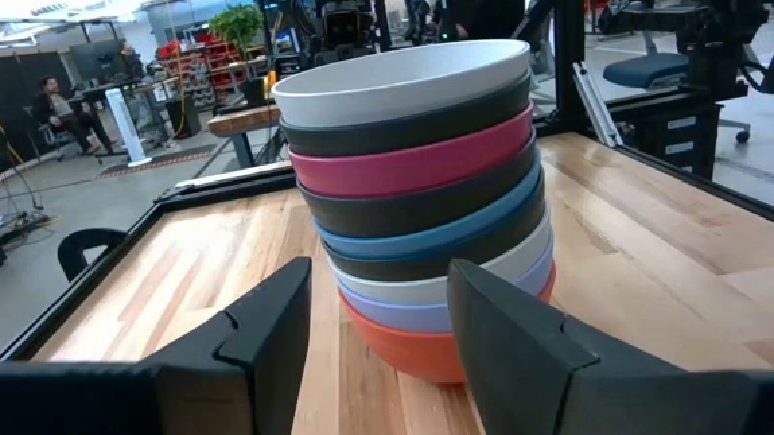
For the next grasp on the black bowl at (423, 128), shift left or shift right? right
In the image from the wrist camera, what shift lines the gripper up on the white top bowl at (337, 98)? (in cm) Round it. left: 2 cm, up: 3 cm
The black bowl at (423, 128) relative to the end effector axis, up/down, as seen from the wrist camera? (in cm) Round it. up: 2 cm
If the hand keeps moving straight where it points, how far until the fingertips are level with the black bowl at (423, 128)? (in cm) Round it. about 10 cm
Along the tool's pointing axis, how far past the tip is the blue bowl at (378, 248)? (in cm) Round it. about 12 cm
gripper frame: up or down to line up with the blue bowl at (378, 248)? down
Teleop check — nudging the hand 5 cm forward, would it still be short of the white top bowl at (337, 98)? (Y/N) Y
